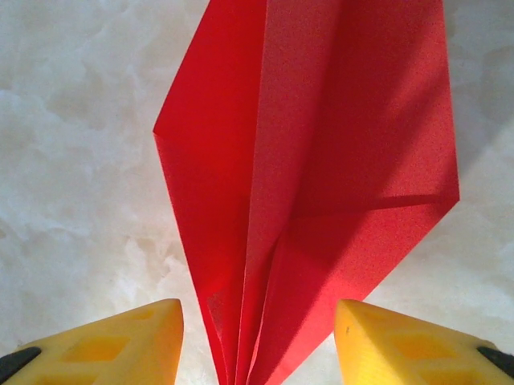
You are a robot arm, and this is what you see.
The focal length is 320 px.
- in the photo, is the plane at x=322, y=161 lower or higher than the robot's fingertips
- Higher
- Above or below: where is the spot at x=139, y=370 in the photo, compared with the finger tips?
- Below
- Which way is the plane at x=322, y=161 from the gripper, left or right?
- Right
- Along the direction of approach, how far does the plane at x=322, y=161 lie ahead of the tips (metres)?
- Approximately 0.039 metres
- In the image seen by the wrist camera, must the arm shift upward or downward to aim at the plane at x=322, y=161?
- Up
